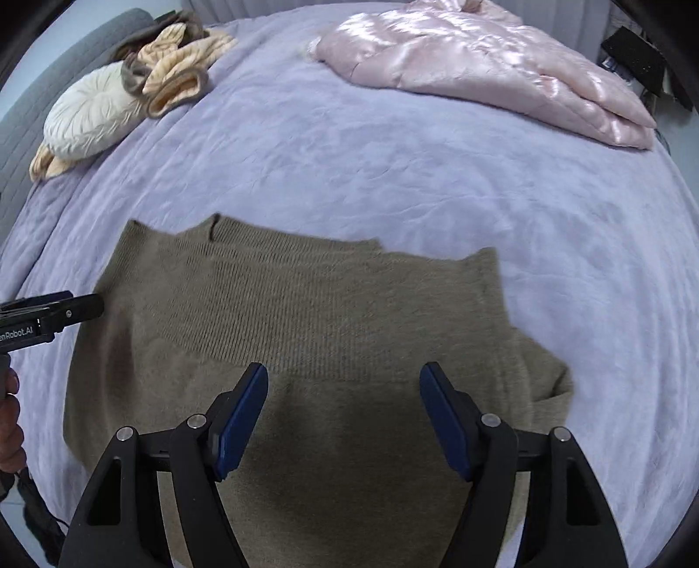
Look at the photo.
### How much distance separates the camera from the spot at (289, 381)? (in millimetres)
Along the camera's viewing axis, the spot at (289, 381) is 153 mm out.

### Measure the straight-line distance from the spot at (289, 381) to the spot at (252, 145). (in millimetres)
Going straight from the spot at (289, 381) to the spot at (252, 145) covers 236 mm.

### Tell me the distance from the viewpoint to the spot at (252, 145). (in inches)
In camera coordinates, the spot at (252, 145) has a depth of 9.4 in.

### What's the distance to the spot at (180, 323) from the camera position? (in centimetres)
The spot at (180, 323) has a depth from the camera of 17.9 cm.

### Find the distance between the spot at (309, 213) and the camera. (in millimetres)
Relative to the camera, the spot at (309, 213) sits at a depth of 192 mm.

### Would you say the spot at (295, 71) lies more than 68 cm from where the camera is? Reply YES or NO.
NO

